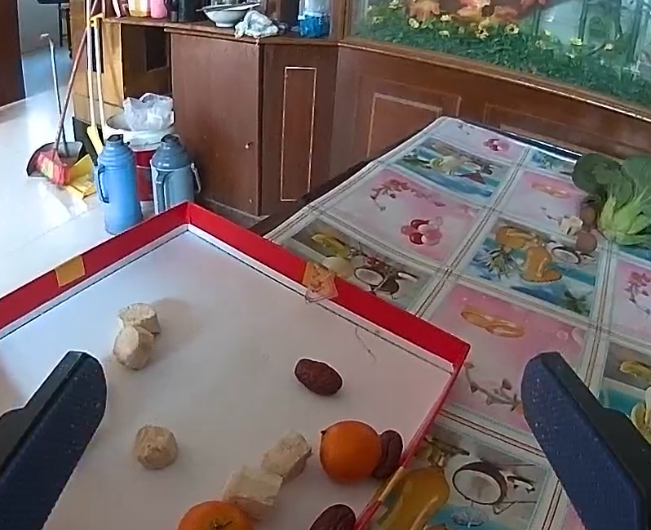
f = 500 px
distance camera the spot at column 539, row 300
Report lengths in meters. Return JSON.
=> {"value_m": 0.412}
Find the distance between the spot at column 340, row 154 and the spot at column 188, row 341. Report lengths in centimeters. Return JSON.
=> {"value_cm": 140.4}
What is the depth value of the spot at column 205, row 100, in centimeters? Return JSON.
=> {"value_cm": 163.3}
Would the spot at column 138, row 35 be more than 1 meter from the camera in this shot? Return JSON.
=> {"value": true}
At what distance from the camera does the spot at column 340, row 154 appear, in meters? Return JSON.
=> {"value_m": 1.658}
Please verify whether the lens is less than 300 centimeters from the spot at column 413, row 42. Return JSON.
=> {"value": true}
